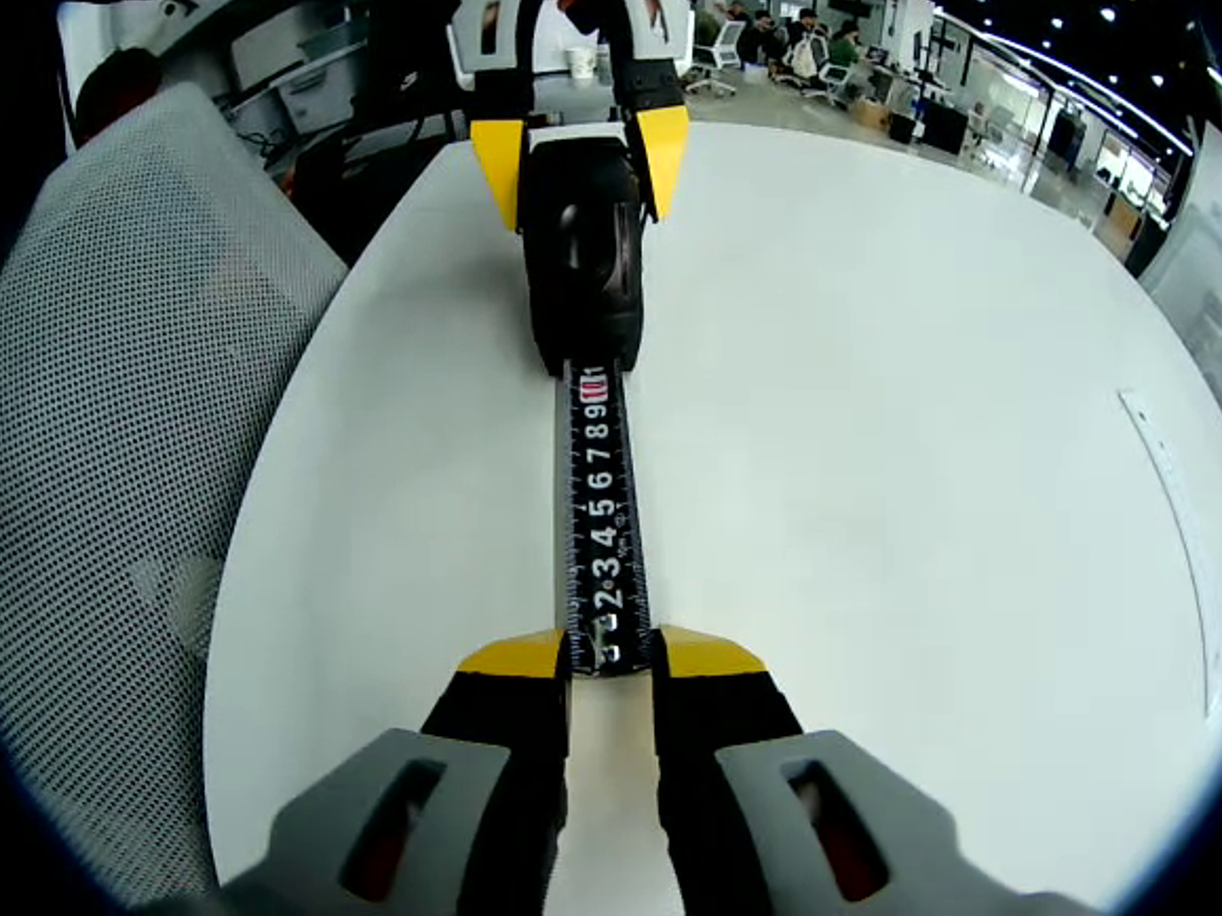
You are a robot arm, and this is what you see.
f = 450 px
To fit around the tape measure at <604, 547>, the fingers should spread 0.02m.
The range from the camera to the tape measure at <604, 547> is 0.13m.
